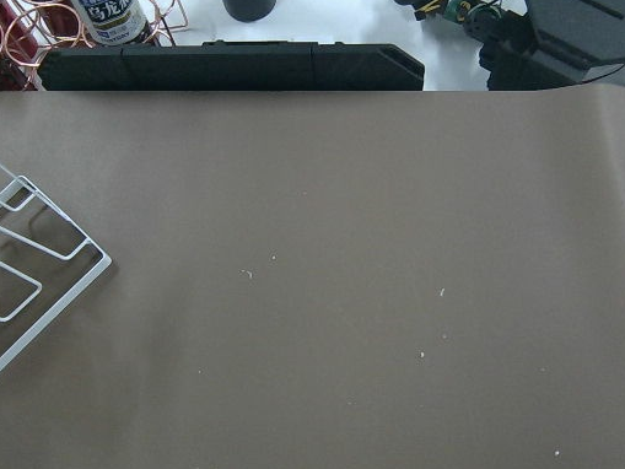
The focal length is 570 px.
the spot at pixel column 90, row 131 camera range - 573 mm.
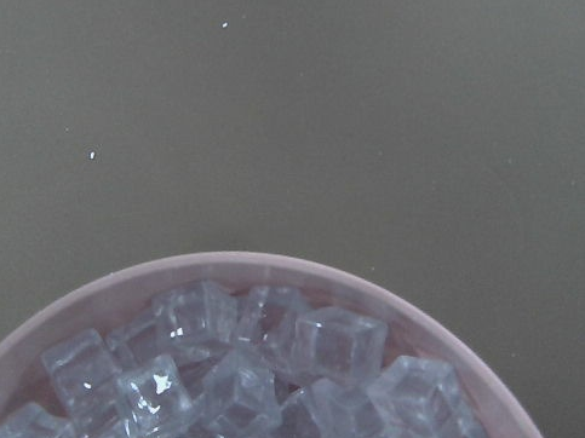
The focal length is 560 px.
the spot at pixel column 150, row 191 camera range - 275 mm.
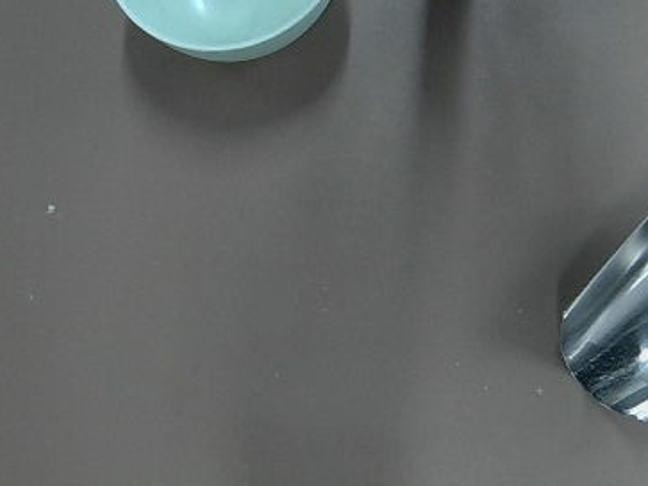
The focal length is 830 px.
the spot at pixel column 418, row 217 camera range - 458 mm.
